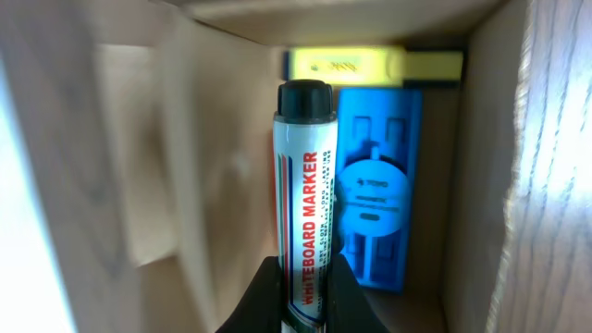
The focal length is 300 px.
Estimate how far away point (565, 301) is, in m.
0.202
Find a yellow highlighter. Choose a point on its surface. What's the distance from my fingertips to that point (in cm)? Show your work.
Where the fingertips would meet: at (295, 273), depth ≈ 9.5 cm
Yellow highlighter: at (379, 66), depth ≈ 19.3 cm
Ahead = object depth - fingertip depth = 19.3 - 9.5 = 9.8 cm
Right of the fingertips ≈ 5.3 cm
Down from the fingertips ≈ -9.9 cm
Straight-line distance = √(ahead² + right² + down²) = √(9.8² + 5.3² + (-9.9)²) = 14.9 cm
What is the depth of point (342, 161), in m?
0.208
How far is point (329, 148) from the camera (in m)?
0.071
